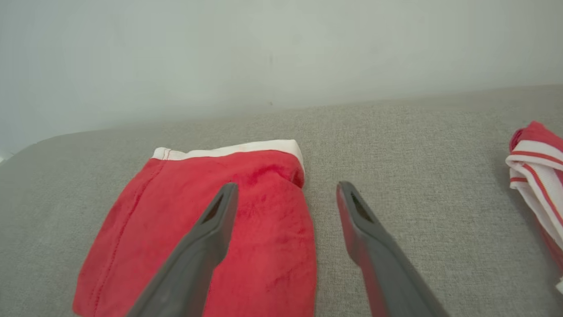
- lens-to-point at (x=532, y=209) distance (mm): 170
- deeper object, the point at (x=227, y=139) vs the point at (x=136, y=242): point at (x=227, y=139)
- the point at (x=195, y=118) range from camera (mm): 598
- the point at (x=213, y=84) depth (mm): 527
